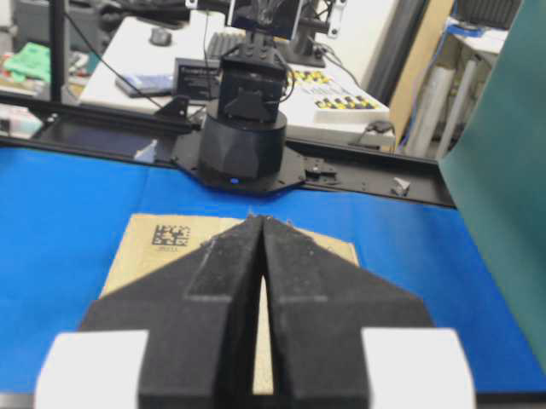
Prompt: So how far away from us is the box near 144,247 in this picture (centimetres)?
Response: 46.3cm

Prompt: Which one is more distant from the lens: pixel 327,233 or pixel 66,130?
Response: pixel 66,130

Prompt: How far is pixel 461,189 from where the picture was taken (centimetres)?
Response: 88.8cm

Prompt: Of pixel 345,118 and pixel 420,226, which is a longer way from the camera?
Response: pixel 345,118

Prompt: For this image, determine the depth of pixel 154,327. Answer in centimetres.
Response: 7.0cm

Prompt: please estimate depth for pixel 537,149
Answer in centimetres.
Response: 70.2cm

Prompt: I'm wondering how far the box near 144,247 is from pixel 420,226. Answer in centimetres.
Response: 47.1cm

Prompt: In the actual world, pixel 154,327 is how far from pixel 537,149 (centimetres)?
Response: 73.2cm

